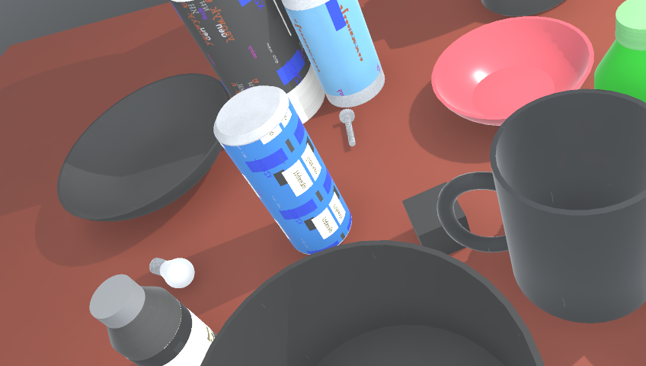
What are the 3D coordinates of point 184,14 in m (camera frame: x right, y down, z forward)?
(-0.114, -0.140, 0.448)

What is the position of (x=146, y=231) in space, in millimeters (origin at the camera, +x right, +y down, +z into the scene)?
(-167, 46, 514)

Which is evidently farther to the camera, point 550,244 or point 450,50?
point 450,50

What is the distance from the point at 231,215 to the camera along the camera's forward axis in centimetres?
48.6

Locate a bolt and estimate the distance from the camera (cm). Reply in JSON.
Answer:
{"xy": [347, 120], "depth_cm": 49.7}

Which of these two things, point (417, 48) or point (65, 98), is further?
point (65, 98)

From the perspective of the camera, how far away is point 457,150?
0.439 m

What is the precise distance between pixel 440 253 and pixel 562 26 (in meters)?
0.270

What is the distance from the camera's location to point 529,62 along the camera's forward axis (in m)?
0.466

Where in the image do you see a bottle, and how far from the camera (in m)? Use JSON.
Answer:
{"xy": [150, 324], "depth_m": 0.333}

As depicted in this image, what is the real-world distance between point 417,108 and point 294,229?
6.82 inches

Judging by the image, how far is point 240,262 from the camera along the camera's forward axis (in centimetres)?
44.6

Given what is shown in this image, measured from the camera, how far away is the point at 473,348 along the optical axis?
32.9cm

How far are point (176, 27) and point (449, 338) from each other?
0.617 metres

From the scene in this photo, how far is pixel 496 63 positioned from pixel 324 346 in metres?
0.288

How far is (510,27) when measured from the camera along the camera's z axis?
0.469 m

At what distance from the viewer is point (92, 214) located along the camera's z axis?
0.514 metres

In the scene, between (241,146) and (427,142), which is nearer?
(241,146)

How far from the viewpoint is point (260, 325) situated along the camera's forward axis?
0.309m
